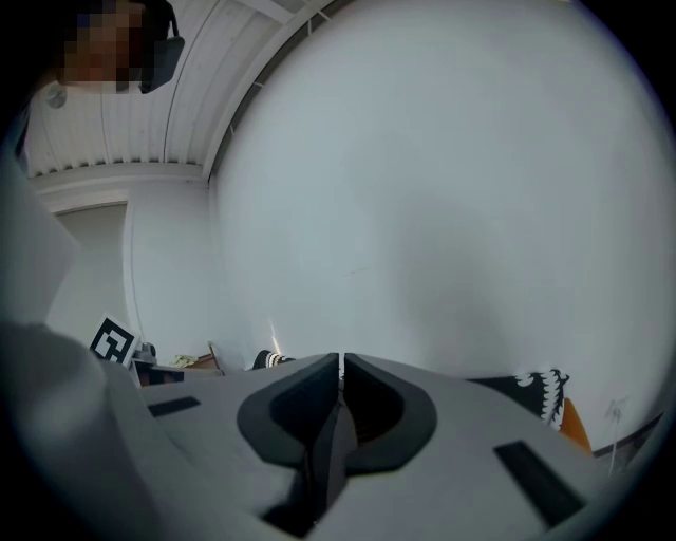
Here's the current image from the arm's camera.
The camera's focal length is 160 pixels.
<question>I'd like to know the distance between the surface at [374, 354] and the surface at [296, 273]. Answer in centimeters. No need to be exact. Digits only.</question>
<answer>47</answer>
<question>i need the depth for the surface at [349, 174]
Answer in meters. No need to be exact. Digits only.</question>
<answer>0.49</answer>
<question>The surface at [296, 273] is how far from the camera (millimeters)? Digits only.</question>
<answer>717</answer>
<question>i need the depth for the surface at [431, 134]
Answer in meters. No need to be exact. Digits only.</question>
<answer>0.32</answer>
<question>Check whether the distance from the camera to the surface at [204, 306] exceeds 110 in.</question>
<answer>No.</answer>
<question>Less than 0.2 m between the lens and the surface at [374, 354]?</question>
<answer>No.</answer>
